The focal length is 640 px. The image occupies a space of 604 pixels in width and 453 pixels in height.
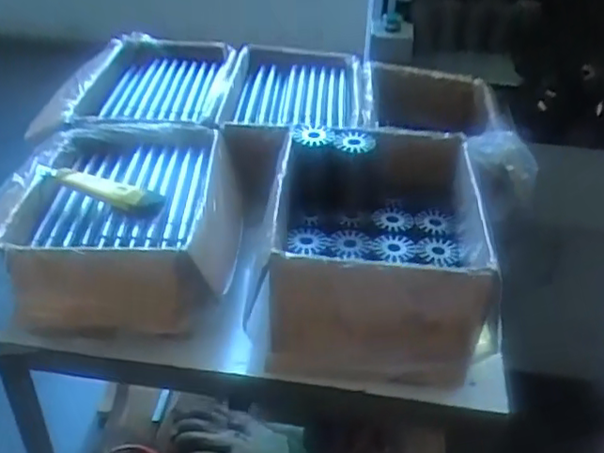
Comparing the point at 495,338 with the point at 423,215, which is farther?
the point at 423,215

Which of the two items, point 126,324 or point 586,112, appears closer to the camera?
point 126,324

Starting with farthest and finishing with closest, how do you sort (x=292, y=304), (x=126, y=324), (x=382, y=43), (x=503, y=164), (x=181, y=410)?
1. (x=382, y=43)
2. (x=181, y=410)
3. (x=503, y=164)
4. (x=126, y=324)
5. (x=292, y=304)

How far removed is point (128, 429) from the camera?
1.01 m

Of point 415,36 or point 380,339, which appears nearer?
point 380,339

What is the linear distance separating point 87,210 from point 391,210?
0.37 metres

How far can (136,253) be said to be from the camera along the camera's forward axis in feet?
2.14

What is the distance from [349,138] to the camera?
780 mm

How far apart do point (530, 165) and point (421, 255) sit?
263 millimetres

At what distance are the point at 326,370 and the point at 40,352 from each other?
0.32 metres

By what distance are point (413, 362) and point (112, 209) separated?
1.256 ft

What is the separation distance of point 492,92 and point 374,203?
41.1cm

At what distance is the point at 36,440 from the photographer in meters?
0.81

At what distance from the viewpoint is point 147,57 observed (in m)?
1.01

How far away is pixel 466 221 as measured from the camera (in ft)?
2.55

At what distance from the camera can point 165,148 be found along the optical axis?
2.822ft

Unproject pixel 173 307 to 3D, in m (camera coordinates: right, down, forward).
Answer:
(-0.138, 0.087, 0.688)

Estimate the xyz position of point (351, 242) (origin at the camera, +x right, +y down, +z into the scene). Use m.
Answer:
(0.060, 0.020, 0.764)

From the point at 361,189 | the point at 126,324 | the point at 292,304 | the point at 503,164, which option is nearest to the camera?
the point at 292,304

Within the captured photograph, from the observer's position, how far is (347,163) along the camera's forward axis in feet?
2.54

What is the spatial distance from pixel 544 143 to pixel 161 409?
719mm

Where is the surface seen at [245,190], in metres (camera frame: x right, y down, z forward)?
(-0.074, -0.048, 0.843)

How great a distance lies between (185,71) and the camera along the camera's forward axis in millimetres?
1009
